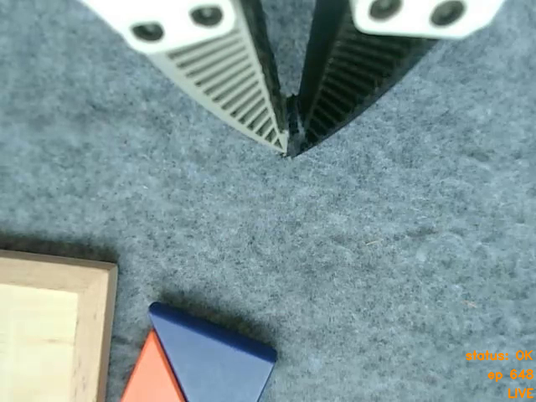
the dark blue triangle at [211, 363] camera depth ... 13.4cm.
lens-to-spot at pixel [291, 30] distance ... 13.1cm.
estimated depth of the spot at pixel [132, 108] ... 13.0cm.
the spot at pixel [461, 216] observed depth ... 13.8cm.
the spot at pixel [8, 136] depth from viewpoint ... 13.0cm.
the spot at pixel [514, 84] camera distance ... 13.2cm.
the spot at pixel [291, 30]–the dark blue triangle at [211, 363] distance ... 11.9cm.
